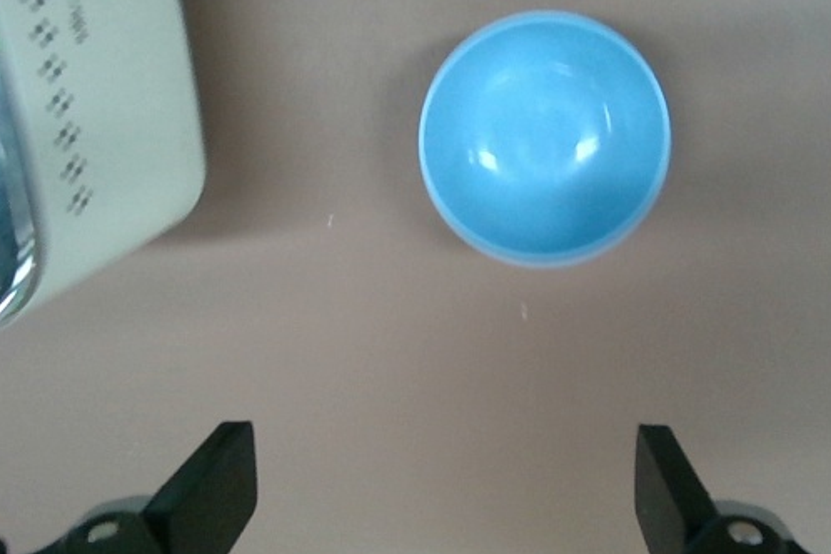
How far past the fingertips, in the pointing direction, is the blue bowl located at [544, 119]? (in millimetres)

221

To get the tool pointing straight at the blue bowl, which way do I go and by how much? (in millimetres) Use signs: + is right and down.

44, -101

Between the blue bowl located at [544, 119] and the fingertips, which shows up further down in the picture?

the fingertips

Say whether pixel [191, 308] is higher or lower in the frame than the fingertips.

higher

